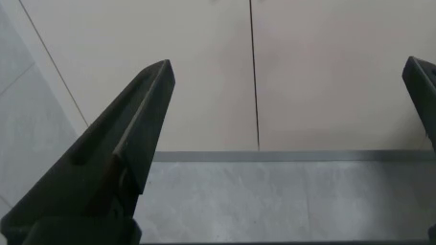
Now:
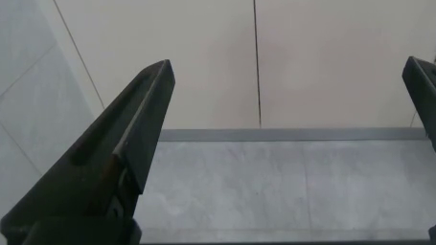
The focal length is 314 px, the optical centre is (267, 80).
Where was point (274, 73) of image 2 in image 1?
[274, 94]
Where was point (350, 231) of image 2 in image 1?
out of view
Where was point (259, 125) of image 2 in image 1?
[257, 148]
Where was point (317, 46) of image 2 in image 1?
[321, 66]
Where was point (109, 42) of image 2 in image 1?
[92, 62]
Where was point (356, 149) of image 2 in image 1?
[362, 171]
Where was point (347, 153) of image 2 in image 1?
[351, 175]
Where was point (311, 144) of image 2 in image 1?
[313, 164]
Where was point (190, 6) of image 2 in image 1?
[180, 23]
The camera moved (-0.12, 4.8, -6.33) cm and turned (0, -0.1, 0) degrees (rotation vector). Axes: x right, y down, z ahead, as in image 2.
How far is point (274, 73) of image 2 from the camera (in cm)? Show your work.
Same point in image 1: (274, 94)
Lens distortion: small
With the camera's turn undone = (274, 94) rotated by (0, 0.1, 0) degrees = (275, 94)
Parallax in y = 94 - 73 = 21 px
Pixels from centre = 94 - 80 = 14 px
Depth = (focal length × move down - pixels from centre × move ahead) / parallax = (314 × 4.8 - 14 × (-6.33)) / 21 = (1507.2 - (-88.62)) / 21 = 1595.82 / 21 = 76.0 cm
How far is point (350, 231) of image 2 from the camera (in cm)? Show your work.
Same point in image 1: out of view, so can't triangulate
Depth by eye ≈ 78.0 cm
